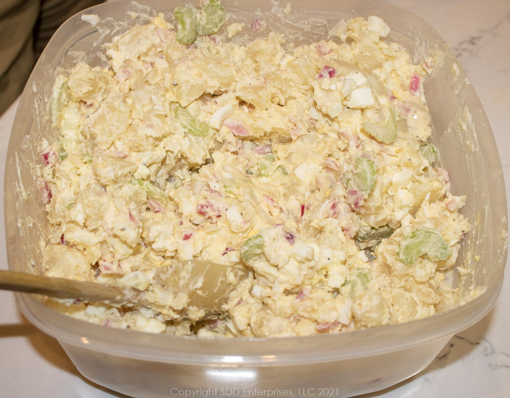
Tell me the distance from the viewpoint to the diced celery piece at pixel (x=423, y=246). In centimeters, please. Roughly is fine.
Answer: around 37 centimeters
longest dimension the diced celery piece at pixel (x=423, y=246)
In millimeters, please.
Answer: around 25 millimeters
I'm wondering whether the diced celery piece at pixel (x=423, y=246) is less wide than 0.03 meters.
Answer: yes
